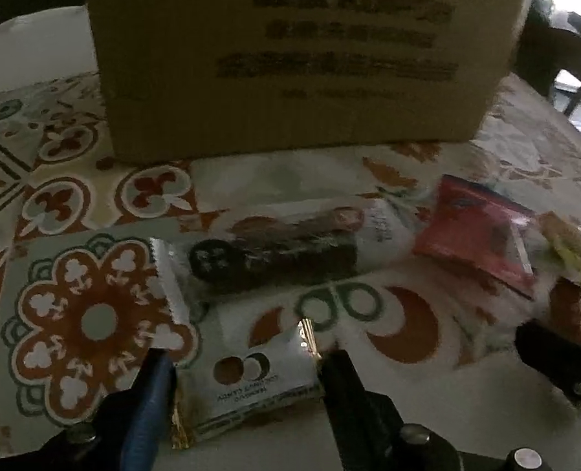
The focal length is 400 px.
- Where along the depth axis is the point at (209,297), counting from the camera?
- roughly 13.8 cm
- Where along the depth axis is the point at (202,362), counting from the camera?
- roughly 12.8 cm
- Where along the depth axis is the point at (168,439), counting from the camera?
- roughly 10.8 cm
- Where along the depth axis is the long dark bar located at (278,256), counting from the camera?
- roughly 14.5 cm
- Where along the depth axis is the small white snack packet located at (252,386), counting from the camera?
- roughly 10.9 cm
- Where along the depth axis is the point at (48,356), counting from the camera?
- roughly 12.0 cm
